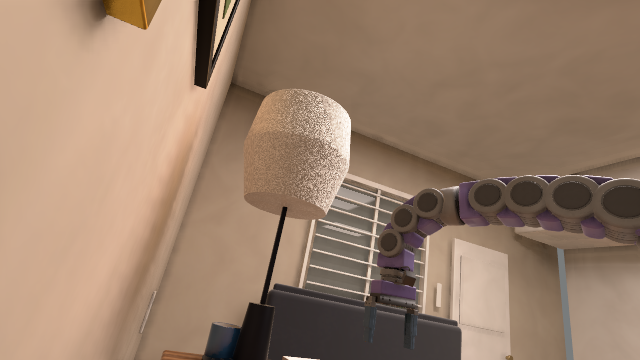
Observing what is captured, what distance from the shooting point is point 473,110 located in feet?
7.70

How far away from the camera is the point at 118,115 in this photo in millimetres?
346

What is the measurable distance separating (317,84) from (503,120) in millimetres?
1446

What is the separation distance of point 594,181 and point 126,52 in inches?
28.21

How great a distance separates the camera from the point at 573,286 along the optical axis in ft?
10.79

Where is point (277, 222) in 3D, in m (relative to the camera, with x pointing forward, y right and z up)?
(2.420, -0.328, -0.328)

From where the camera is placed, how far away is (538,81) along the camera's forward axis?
197.2 cm

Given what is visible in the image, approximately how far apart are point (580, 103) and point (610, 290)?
209.7 cm

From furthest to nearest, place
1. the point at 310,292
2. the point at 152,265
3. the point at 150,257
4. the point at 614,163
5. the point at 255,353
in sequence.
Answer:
the point at 614,163 > the point at 310,292 > the point at 152,265 > the point at 150,257 > the point at 255,353

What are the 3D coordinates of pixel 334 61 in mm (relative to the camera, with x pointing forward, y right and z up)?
(2140, 99, 809)

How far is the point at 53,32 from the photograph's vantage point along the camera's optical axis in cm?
19.4

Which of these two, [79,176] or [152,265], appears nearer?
[79,176]

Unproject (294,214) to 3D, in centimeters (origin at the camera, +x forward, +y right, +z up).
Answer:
(112.5, -9.2, -12.4)

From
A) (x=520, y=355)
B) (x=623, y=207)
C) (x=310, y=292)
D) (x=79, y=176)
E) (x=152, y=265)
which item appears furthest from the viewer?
(x=520, y=355)

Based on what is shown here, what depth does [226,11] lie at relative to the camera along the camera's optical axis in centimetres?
72.6

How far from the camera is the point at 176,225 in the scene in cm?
176.4

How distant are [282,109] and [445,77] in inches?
59.97

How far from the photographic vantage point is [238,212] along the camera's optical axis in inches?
91.57

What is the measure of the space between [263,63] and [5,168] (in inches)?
89.60

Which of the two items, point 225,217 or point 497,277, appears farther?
point 497,277

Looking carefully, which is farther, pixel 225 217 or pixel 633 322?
pixel 633 322

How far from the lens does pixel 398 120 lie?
2.64 m

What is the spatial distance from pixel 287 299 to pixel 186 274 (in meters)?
0.69
